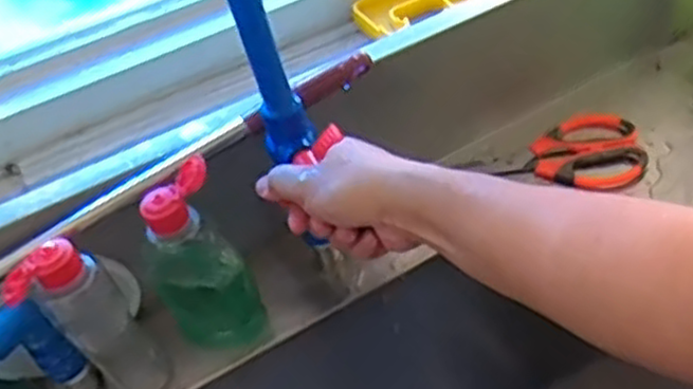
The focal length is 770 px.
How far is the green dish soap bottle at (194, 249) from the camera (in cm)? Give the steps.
Opposite edges: (180, 167), (253, 344)
Physical size ≈ 13.9 cm
Apparent size = √((253 - 180)² + (344 - 167)²) = 191 px
Distance from the camera = focal length · physical size / apparent size = 770 · 13.9 / 191 = 56.0 cm
